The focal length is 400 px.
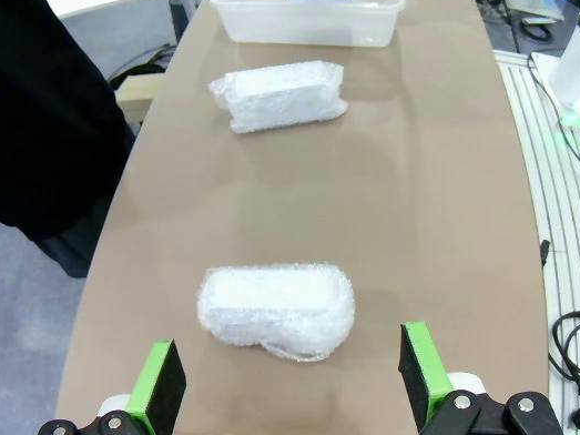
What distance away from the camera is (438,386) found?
10.2 cm

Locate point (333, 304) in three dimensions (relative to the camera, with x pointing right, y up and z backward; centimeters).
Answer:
(4.1, -8.1, -37.1)

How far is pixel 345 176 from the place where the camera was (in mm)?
539

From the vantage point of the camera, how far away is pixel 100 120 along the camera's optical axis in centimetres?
66.3

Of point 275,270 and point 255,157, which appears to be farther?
point 255,157

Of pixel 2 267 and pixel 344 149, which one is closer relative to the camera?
pixel 344 149

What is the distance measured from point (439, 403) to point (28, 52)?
0.634 m

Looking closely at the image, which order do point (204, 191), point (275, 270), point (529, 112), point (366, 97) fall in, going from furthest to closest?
point (529, 112) → point (366, 97) → point (204, 191) → point (275, 270)

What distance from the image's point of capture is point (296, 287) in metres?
0.385

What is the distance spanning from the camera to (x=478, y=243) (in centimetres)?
47.7

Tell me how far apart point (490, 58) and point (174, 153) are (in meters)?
0.578

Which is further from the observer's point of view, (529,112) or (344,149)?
(529,112)

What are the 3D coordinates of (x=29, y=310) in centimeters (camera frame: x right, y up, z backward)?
(-114.3, -39.8, -148.0)

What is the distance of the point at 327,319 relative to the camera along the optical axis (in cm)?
36.6

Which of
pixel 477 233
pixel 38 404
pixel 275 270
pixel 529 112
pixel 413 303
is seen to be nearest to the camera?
pixel 275 270

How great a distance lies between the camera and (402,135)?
566mm

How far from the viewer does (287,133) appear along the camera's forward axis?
58.1cm

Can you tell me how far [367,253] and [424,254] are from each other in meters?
0.071

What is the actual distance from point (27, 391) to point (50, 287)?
465mm

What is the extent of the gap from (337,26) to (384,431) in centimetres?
59.4

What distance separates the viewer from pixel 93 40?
7.332 feet

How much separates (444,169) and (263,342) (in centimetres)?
34.0

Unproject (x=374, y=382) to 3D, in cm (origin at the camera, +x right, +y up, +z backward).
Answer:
(9.3, -18.0, -41.1)
